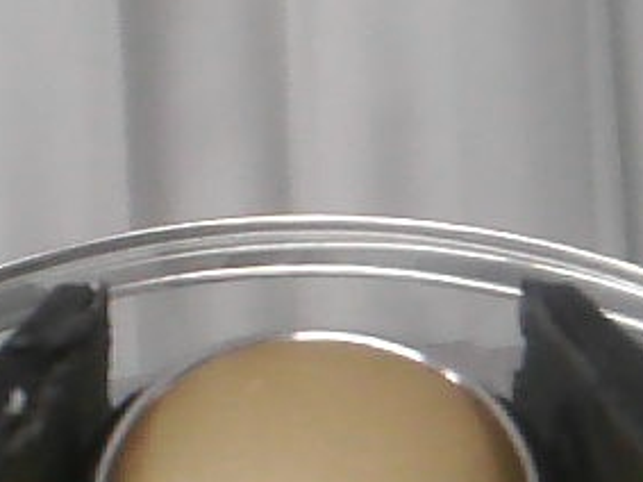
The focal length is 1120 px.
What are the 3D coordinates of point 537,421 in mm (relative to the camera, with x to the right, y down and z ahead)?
(21, 17, 112)

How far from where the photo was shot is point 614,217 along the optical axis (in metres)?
0.662

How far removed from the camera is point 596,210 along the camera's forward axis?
0.655 metres

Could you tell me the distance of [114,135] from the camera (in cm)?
61.0

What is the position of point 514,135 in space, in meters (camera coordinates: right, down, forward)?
(0.109, -0.059, 0.629)

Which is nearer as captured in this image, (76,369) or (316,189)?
(76,369)

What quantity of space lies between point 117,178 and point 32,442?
534mm

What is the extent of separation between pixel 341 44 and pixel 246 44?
0.054 meters

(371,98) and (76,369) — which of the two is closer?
(76,369)

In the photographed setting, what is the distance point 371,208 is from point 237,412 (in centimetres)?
54.6

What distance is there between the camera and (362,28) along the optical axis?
0.608 m

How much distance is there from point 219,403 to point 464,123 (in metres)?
0.533

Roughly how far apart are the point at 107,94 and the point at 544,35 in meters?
0.241

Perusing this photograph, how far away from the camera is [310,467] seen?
102mm

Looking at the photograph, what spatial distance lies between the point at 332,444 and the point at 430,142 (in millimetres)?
538

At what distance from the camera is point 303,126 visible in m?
0.634

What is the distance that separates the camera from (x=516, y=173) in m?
0.639

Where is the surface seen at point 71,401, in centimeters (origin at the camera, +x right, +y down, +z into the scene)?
(-2.2, 1.4, 10.3)

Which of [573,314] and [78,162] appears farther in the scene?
[78,162]

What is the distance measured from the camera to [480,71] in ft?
2.016

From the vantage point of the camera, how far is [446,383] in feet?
0.362
